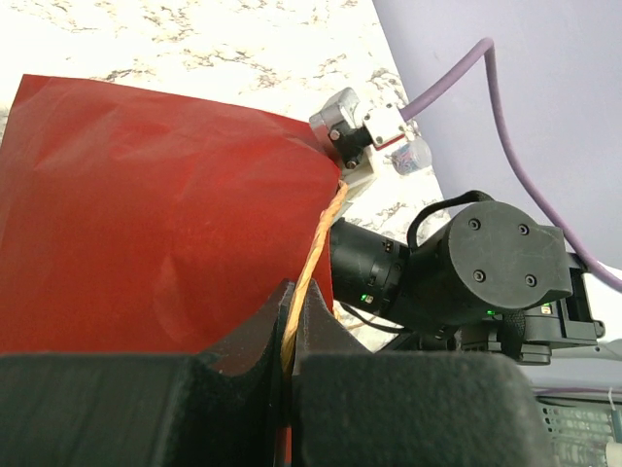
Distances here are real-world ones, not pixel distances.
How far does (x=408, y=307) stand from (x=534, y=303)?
0.269 feet

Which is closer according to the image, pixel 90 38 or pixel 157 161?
pixel 157 161

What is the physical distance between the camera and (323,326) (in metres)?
0.094

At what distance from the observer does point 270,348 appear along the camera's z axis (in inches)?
3.21

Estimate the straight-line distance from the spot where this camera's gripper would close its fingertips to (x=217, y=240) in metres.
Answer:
0.041

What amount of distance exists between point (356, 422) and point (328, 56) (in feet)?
2.473

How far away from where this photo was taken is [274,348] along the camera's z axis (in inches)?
3.30

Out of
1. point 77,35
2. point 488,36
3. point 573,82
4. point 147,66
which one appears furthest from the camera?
point 488,36

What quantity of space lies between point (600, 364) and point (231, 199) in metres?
0.897

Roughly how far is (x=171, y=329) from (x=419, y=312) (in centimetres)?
15.6

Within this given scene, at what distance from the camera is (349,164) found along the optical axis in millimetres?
215

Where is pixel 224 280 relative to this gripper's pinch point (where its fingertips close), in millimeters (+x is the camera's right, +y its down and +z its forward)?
(-31, -1, 12)

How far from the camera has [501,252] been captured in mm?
191

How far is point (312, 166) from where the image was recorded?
18.5cm

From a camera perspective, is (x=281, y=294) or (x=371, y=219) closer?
(x=281, y=294)

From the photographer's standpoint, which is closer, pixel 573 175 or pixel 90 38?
pixel 90 38

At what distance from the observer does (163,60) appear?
47.8cm

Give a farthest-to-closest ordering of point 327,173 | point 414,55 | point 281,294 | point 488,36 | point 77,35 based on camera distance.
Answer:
point 414,55
point 488,36
point 77,35
point 327,173
point 281,294

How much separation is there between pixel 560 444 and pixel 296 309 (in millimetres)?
983

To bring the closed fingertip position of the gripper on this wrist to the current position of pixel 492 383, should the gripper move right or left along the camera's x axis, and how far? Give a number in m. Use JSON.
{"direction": "right", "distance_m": 0.022}

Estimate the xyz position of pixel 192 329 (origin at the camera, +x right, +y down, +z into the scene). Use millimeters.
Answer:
(-51, 38, 158)

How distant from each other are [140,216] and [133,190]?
0.015m

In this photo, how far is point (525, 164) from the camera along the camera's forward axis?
761mm

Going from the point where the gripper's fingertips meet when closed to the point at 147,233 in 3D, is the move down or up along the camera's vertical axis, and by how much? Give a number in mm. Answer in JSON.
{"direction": "up", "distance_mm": 21}

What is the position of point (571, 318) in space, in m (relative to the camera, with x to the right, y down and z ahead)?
(0.176, 0.055, 0.258)

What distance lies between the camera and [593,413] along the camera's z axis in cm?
77.7

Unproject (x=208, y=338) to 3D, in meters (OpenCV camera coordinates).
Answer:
(-0.044, 0.041, 0.157)
